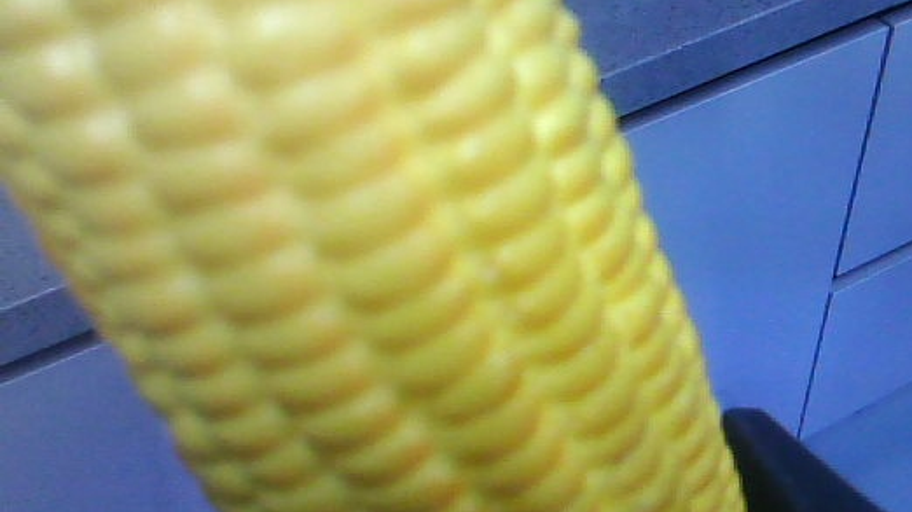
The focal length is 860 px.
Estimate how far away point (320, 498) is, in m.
0.07
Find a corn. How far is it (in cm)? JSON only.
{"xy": [317, 156], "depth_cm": 6.4}
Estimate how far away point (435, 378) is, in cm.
6.9
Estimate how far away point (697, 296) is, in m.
0.82
